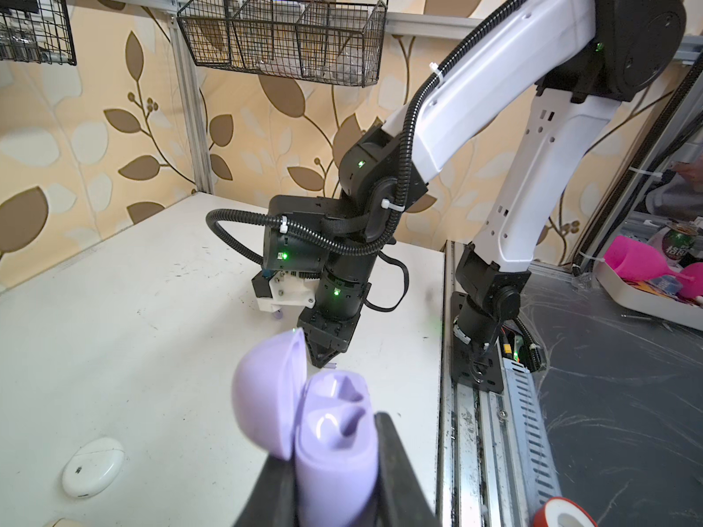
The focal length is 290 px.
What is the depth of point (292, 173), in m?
0.813
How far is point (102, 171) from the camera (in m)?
0.623
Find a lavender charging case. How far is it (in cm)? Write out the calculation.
Pixel: (310, 421)
Edge pixels: (279, 457), (369, 400)
Size in the image = √((369 − 279)² + (457 − 400)²) = 107 px
Actual size ≈ 2.5 cm
Distance = focal length × actual size / size in the image = 290 × 2.5 / 107 = 6.8 cm
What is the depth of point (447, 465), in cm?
33.4
